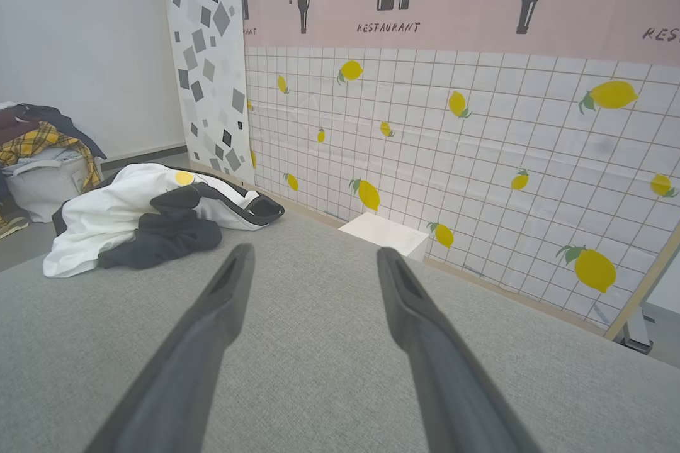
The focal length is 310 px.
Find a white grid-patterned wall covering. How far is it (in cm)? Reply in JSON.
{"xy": [442, 167], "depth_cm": 78.3}
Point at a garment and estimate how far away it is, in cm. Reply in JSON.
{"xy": [95, 221], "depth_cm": 38.1}
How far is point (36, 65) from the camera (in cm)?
136.2
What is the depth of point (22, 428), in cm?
20.8
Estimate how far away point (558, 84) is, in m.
0.578
